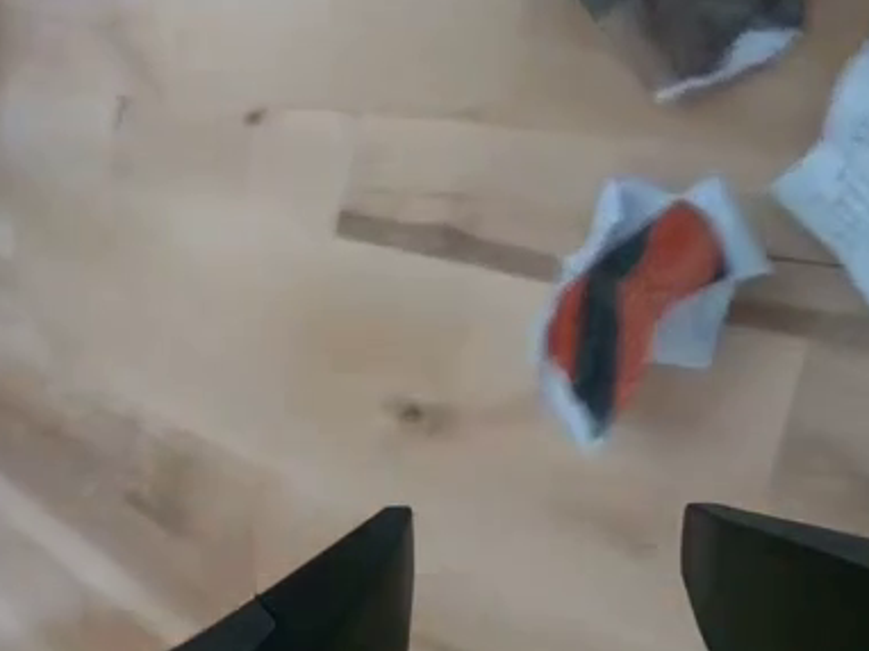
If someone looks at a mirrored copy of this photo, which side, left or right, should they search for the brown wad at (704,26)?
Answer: left
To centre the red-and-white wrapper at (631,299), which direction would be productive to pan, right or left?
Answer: right
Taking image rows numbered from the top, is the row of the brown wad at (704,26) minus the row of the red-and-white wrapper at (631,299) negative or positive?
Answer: negative
